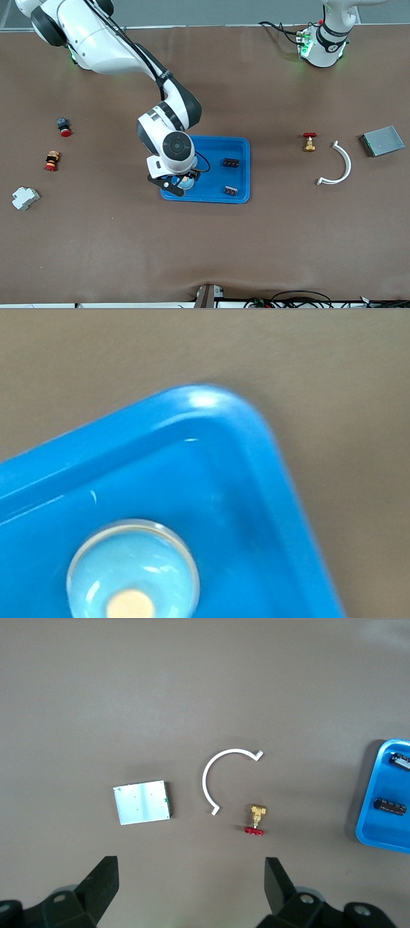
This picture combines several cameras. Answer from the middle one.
camera-to-point x=16, y=529 distance:
228 millimetres
point x=303, y=374 distance from viewpoint:
241 millimetres
distant one of point x=299, y=515, point x=372, y=491:
point x=372, y=491
range to point x=27, y=517:
228 millimetres
point x=384, y=356 depth value:
245 millimetres
point x=14, y=370 distance to camera:
225 millimetres
